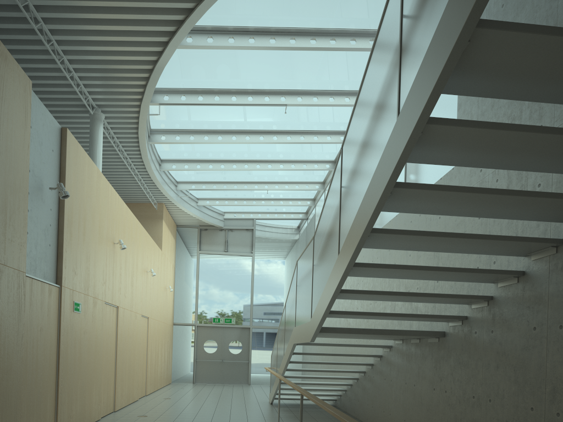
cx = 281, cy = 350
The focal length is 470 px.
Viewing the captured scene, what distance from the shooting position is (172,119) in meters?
9.46

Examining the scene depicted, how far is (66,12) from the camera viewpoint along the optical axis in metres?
5.54

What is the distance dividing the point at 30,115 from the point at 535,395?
5.71 metres

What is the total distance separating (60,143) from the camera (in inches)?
238

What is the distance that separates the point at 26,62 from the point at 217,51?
274cm

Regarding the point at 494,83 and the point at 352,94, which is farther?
the point at 352,94

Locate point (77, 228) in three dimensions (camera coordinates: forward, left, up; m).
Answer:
(6.60, 2.88, 1.72)

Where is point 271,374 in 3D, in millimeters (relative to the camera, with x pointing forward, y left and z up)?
(11490, 250, -584)

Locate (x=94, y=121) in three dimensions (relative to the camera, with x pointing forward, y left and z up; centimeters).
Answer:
(782, 313, 384)

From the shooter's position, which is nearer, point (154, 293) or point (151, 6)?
point (151, 6)

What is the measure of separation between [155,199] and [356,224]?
11.4 metres

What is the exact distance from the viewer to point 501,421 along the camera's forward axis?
4225 mm

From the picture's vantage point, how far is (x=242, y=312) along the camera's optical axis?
55.8 feet

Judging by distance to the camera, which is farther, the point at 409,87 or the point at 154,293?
the point at 154,293

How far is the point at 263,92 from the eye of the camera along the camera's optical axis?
8.50 meters

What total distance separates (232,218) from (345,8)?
10870mm

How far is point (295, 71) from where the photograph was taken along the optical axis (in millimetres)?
7866

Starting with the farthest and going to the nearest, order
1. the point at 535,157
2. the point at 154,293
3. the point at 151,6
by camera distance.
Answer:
the point at 154,293
the point at 151,6
the point at 535,157

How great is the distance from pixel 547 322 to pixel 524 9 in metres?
2.80

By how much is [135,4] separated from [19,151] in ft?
7.61

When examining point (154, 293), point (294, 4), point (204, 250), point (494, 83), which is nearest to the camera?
point (494, 83)

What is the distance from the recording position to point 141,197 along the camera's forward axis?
43.4 feet

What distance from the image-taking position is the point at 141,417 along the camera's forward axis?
333 inches
